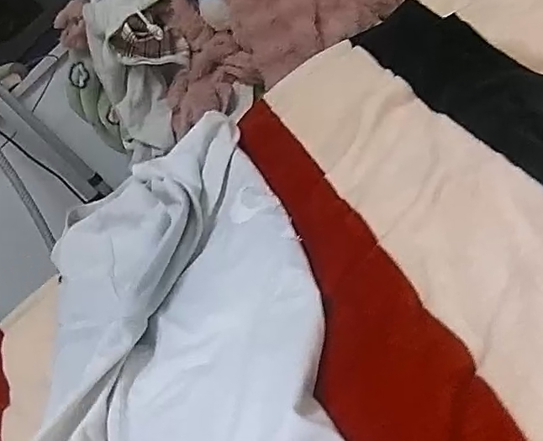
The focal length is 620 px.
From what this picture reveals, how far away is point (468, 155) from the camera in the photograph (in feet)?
1.45

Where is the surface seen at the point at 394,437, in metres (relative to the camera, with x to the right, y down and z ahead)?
(0.062, 0.104, 0.289)

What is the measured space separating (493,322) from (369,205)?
0.17 m

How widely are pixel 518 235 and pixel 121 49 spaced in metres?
1.03

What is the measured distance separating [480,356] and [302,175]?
28.4cm

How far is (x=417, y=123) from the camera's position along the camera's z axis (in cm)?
50.7

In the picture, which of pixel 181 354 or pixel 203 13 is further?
pixel 203 13

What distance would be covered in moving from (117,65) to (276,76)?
1.180ft

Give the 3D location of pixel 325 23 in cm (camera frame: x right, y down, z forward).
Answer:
(9.9, -35.4, 107.5)

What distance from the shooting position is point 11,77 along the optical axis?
1.65m

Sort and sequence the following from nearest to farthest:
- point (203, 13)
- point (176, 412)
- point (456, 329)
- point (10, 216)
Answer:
point (456, 329) → point (176, 412) → point (203, 13) → point (10, 216)

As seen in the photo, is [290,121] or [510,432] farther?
[290,121]

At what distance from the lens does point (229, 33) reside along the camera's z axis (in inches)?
48.36

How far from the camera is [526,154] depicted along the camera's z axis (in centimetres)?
40.4

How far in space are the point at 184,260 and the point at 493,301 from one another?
29.1cm

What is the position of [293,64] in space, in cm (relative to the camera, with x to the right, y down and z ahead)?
(4.2, -27.9, 108.7)

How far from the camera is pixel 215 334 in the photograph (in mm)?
433

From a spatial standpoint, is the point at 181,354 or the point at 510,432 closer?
the point at 510,432

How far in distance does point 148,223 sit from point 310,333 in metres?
0.28

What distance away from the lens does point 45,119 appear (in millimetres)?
1609

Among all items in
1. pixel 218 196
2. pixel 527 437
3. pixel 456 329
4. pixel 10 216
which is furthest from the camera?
pixel 10 216

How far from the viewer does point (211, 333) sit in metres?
0.43

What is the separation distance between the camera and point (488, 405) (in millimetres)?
274
